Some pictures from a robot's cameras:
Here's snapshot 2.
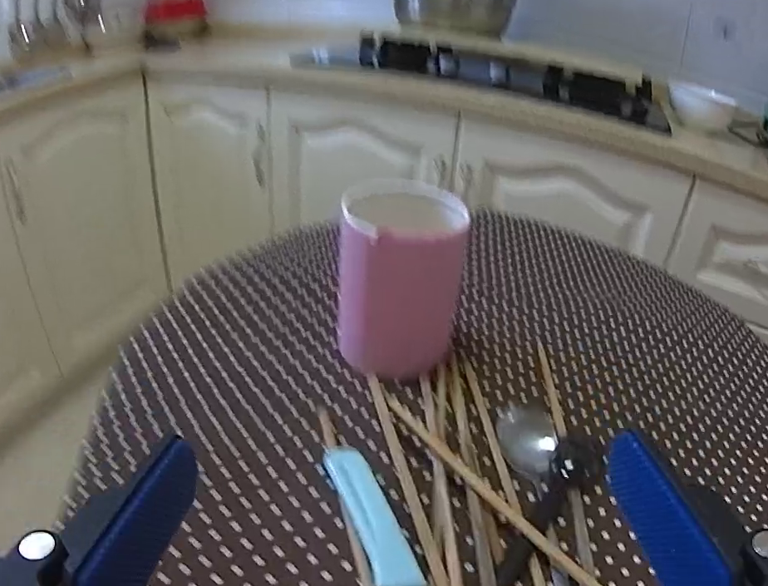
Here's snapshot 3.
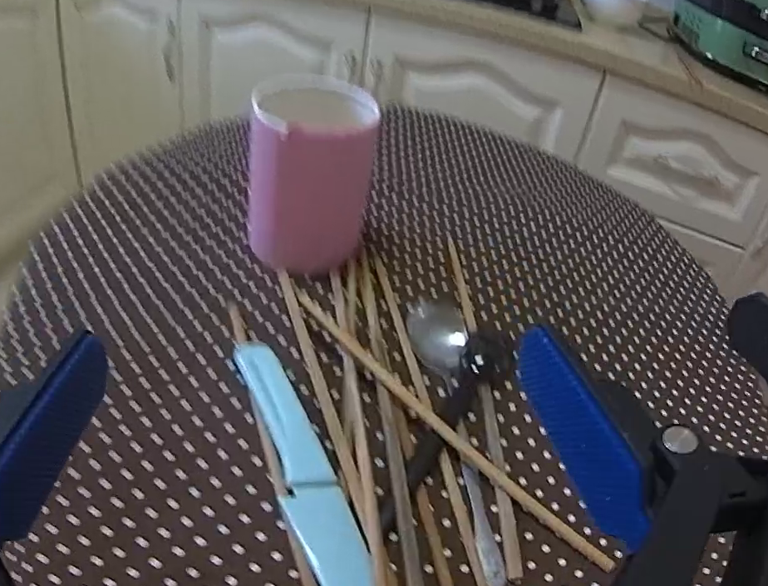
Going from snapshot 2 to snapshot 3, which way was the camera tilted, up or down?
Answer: down
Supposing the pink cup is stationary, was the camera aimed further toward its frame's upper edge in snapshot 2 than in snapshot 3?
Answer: yes
